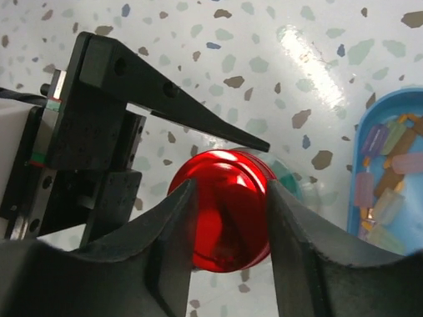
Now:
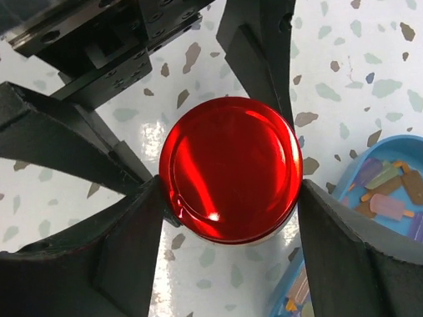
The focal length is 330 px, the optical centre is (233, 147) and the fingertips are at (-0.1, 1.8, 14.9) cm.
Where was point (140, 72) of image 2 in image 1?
[131, 182]
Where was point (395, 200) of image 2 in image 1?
[416, 153]
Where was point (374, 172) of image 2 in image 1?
[382, 137]
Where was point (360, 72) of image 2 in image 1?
[329, 50]
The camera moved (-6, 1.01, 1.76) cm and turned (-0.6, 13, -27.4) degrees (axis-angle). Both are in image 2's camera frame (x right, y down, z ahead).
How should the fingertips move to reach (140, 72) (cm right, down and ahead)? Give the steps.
Same point in image 1: (131, 182)
Lens distortion: small
With the camera's turn undone = (131, 182) rotated by (0.6, -13, 27.4) degrees = (39, 107)
Shift in x = 39 - 140 = -101 px
Pixels from centre = 39 - 233 = -194 px
Depth = (focal length * move right - pixels from centre * move ahead) / shift = (330 * (-6) - (-194) * 1.76) / (-101) = (-1980 - (-341.44)) / (-101) = -1638.56 / (-101) = 16.2 cm
Right of the camera = (x - centre x) * depth / focal length = (140 - 233) * 16.2 / 330 = -4.6 cm
Down from the camera = (y - centre y) * depth / focal length = (72 - 147) * 16.2 / 330 = -3.7 cm
Offset = (right, down, depth) - fingertips = (-4.6, -3.7, 16.2) - (-0.1, 1.8, 14.9) = (-4.5, -5.5, 1.3) cm
Between the fingers? no
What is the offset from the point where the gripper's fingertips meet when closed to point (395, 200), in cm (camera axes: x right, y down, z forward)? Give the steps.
Same point in image 1: (416, 153)
Lens distortion: small
With the camera's turn undone = (416, 153) rotated by (0.6, -13, 27.4) degrees = (310, 209)
Shift in x = 310 - 395 = -85 px
Pixels from centre = 310 - 233 = 77 px
Depth = (focal length * move right - pixels from centre * move ahead) / shift = (330 * (-6) - 77 * 1.76) / (-85) = (-1980 - 135.52) / (-85) = -2115.52 / (-85) = 24.9 cm
Right of the camera ≈ 12.4 cm
Down from the camera ≈ 4.0 cm
Offset = (right, down, depth) - fingertips = (12.4, 4.0, 24.9) - (-0.1, 1.8, 14.9) = (12.5, 2.2, 10.0) cm
Between the fingers? no
